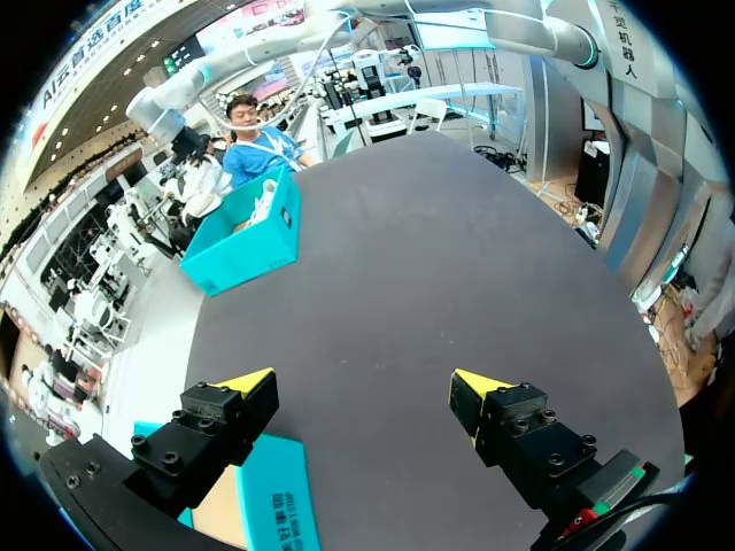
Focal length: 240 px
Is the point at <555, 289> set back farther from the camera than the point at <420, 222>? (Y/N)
N
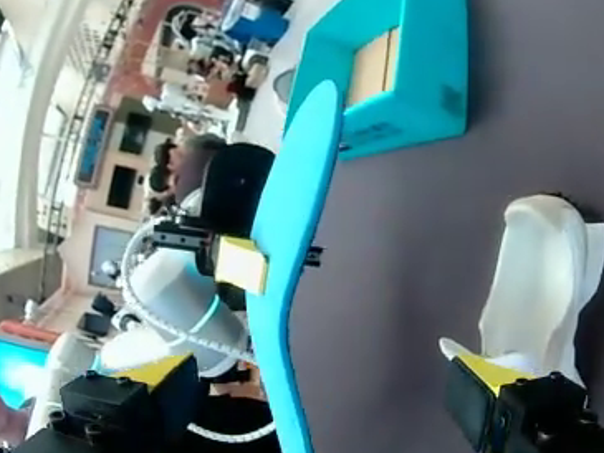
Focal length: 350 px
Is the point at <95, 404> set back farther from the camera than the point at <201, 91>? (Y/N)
N
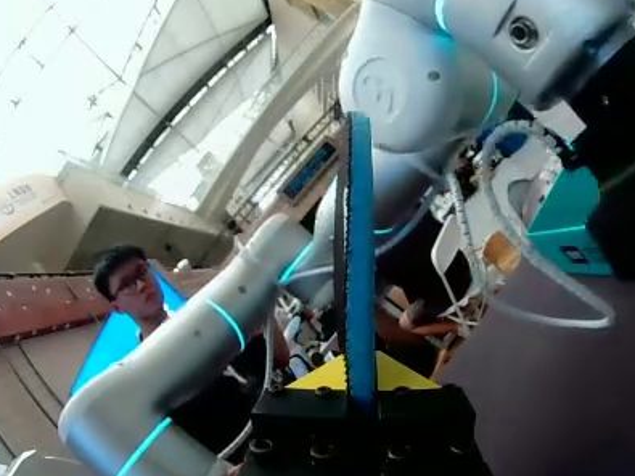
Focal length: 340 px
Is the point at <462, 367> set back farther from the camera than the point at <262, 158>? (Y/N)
N
